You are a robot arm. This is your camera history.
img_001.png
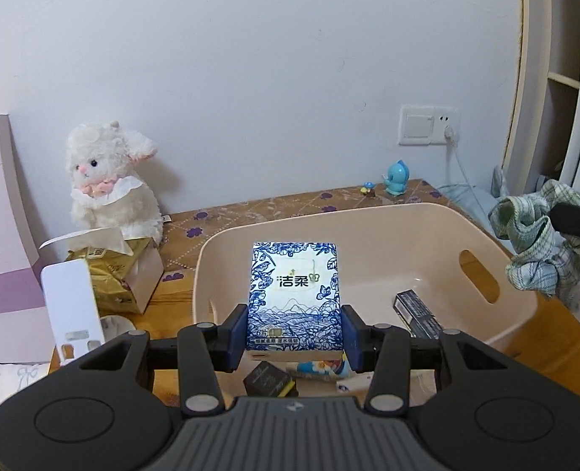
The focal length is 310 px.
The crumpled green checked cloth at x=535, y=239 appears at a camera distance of 15cm.
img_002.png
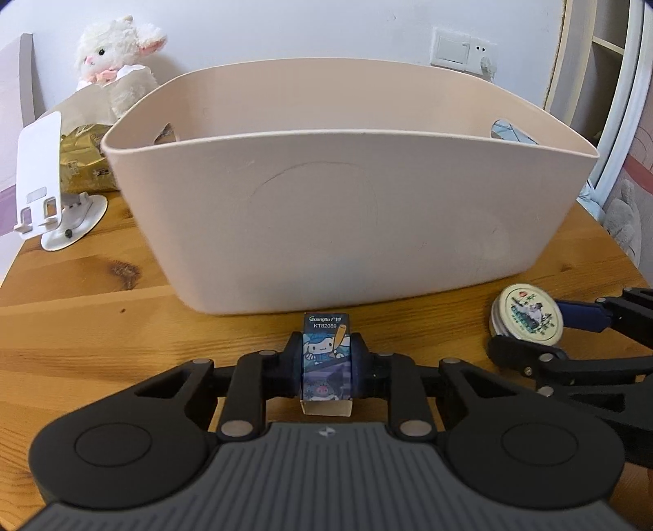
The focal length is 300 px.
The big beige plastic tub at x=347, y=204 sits 11cm from the camera.
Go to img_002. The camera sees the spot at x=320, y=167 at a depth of 10cm.
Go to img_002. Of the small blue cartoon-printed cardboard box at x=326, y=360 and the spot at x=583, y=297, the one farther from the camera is the spot at x=583, y=297.
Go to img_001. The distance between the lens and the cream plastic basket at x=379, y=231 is 37cm.
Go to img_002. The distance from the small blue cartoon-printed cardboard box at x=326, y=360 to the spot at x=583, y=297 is 24cm.
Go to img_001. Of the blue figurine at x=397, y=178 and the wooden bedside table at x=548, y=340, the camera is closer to the wooden bedside table.
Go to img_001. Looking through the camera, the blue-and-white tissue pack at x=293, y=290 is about 15cm away.
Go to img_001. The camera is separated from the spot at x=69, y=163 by 39cm.
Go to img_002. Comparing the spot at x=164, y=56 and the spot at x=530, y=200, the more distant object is the spot at x=164, y=56.
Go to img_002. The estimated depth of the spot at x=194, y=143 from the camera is 9cm.
